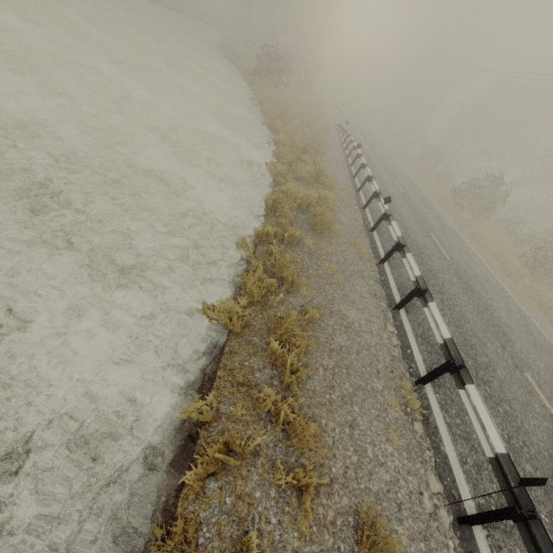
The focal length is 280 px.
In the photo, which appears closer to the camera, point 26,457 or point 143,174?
point 26,457

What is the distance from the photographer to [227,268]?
5949 millimetres

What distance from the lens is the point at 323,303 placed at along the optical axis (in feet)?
19.2

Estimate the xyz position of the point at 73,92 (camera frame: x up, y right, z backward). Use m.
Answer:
(6.10, -6.70, -9.14)

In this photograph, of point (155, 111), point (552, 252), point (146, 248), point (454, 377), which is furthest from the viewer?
point (552, 252)

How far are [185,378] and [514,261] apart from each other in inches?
745

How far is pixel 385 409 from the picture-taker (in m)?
4.56

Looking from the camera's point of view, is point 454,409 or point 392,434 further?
point 454,409

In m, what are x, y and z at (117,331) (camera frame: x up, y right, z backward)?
(-0.81, -2.33, -4.07)

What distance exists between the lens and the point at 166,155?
8727mm

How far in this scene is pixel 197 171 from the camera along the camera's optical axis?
8750mm

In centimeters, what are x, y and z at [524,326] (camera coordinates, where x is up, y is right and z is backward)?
(-172, 858, -958)

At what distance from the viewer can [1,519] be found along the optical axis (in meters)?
2.44

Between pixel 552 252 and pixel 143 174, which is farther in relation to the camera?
pixel 552 252

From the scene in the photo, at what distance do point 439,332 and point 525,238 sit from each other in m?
21.8

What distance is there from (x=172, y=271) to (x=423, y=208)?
51.6ft

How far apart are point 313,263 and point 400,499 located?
182 inches

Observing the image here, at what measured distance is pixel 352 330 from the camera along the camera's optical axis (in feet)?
18.6

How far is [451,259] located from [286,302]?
9.18 metres

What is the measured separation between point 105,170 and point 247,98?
1612 cm

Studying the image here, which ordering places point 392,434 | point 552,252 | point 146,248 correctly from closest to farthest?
point 392,434 < point 146,248 < point 552,252

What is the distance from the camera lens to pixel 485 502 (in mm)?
3908
